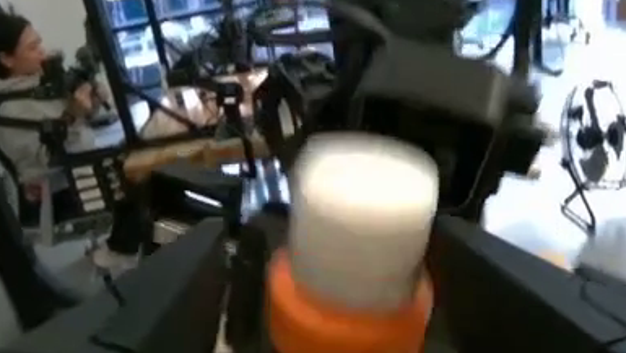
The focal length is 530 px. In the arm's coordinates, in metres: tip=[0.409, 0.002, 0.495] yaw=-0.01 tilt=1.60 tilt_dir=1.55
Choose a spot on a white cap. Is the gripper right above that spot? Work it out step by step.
White cap: at (353, 217)
Going straight down, the gripper lands at: (343, 242)
Error right in the picture ≈ 0.003 m
Error up in the picture ≈ -0.014 m (as if seen from straight overhead; perspective puts the point's pixel above the landing spot)
Picture right, in the arm's axes = (cos(yaw), sin(yaw)) = (cos(-0.01), sin(-0.01)) = (1.000, -0.010)
Picture up, in the arm's axes = (-sin(yaw), cos(yaw)) = (0.010, 1.000)
Move = error right * picture right + error up * picture up = 0.003 * (1.000, -0.010) + (-0.014) * (0.010, 1.000) = (0.003, -0.014) m
New position = tip + move = (0.409, 0.002) + (0.003, -0.014) = (0.412, -0.012) m
Distance to move = sqrt(0.003^2 + (-0.014)^2) = 0.014 m
Lined up (within 0.02 m)? 0.014 < 0.02, so yes
